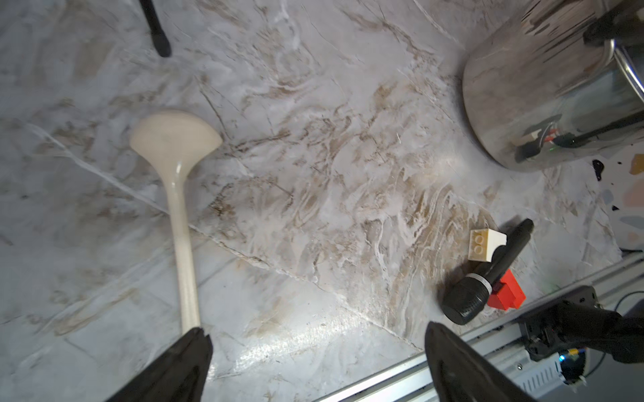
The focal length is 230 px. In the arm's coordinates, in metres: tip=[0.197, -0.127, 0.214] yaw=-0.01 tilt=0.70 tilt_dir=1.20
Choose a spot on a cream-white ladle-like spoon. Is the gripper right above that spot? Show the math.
Cream-white ladle-like spoon: pixel (173, 138)
Spot straight below the gripper: (273, 281)
Gap right in the picture: about -0.113 m
Gap up in the picture: about 0.146 m
Picture right, in the arm's axes = (cos(yaw), sin(yaw)) = (cos(-0.01), sin(-0.01)) = (1.000, -0.010)
Picture up, in the arm's axes = (-sin(yaw), cos(yaw)) = (0.010, 1.000)
Move = gap right * picture right + gap up * picture up = -0.113 * (1.000, -0.010) + 0.146 * (0.010, 1.000) = (-0.112, 0.147) m
Goal = tip + move = (0.197, -0.127) + (-0.112, 0.147) = (0.085, 0.020) m
Length of the move = sqrt((-0.112)^2 + 0.147^2) = 0.185 m
Lined up (within 0.02 m)? 0.185 >= 0.02, so no
